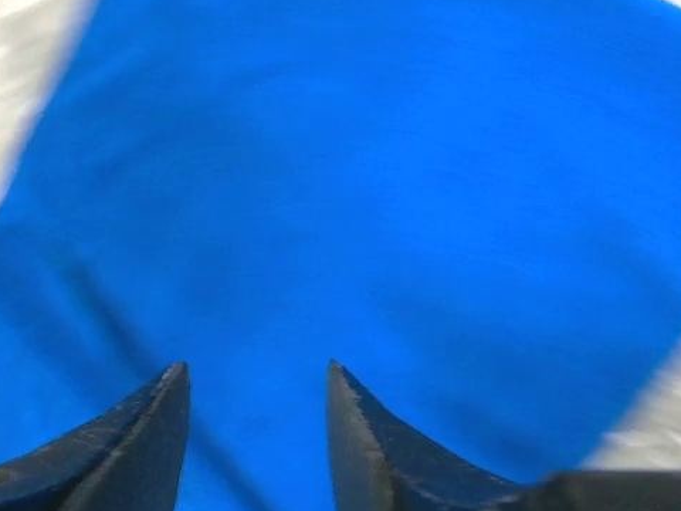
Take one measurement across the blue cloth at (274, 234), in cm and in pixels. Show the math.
Actual span ~ 29.1 cm
Opposite edges: (49, 104), (609, 427)
Span in the image = sqrt((609 - 49)**2 + (427 - 104)**2) = 646 px
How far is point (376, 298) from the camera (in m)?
0.231
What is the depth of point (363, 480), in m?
0.082
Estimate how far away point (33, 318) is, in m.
0.287
